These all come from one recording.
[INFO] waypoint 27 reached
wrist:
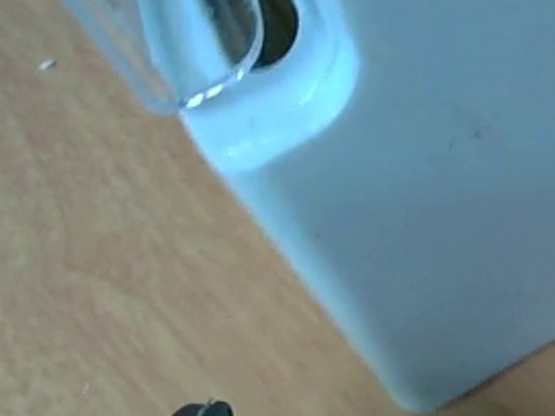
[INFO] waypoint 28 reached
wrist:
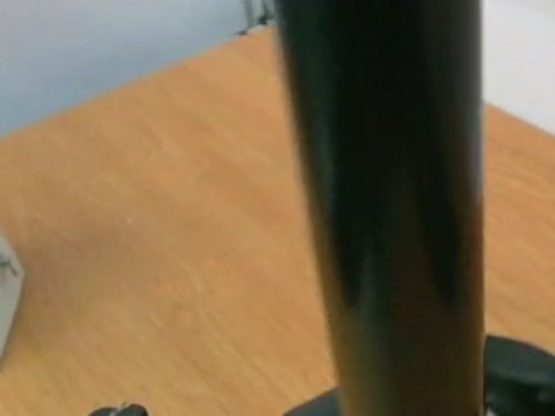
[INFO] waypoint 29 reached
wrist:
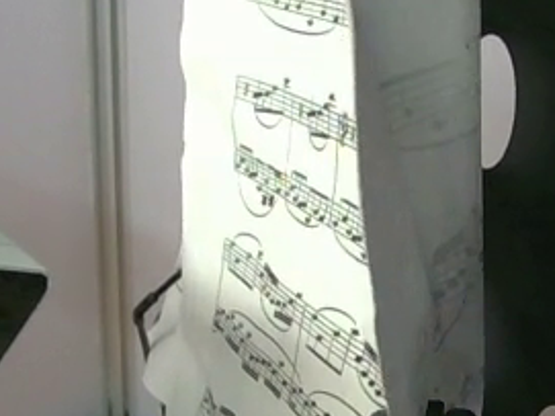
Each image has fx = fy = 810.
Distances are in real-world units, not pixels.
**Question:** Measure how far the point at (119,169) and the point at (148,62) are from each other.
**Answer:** The actual distance between the point at (119,169) and the point at (148,62) is close to 5.4in.

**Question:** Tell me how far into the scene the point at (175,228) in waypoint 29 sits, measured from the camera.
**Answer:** The camera is separated from the point at (175,228) in waypoint 29 by 37.5in.

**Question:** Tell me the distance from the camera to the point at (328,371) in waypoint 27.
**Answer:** Seen from the camera, the point at (328,371) in waypoint 27 lies at a depth of 5.4in.

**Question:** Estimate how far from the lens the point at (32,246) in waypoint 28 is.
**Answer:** The photo places the point at (32,246) in waypoint 28 at a depth of 25.1in.

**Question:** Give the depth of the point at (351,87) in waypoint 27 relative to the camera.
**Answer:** From the look of it, the point at (351,87) in waypoint 27 is 2.9in from the camera.

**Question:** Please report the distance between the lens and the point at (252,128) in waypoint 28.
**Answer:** Seen from the camera, the point at (252,128) in waypoint 28 lies at a depth of 28.5in.

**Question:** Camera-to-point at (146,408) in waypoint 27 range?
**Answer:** The depth at the point at (146,408) in waypoint 27 is 5.9in.

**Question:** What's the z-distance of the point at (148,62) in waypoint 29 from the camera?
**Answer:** The point at (148,62) in waypoint 29 is at a depth of 35.9in.

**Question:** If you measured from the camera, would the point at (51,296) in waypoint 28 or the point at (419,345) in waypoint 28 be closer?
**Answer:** Measured from the camera, the closer of the point at (51,296) in waypoint 28 and the point at (419,345) in waypoint 28 is the point at (419,345) in waypoint 28.

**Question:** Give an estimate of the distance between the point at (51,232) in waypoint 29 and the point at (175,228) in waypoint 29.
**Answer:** The distance from the point at (51,232) in waypoint 29 to the point at (175,228) in waypoint 29 is 5.3in.

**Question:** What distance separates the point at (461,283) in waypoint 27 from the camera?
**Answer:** The point at (461,283) in waypoint 27 sits 3.9in from the camera.

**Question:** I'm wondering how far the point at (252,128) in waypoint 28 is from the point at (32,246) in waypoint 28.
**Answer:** The distance from the point at (32,246) in waypoint 28 to the point at (252,128) in waypoint 28 is 8.1in.

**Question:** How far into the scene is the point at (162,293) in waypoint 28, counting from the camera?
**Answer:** The photo places the point at (162,293) in waypoint 28 at a depth of 22.6in.

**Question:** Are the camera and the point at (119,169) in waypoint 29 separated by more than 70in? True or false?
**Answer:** false

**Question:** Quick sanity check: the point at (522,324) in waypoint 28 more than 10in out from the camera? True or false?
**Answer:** true

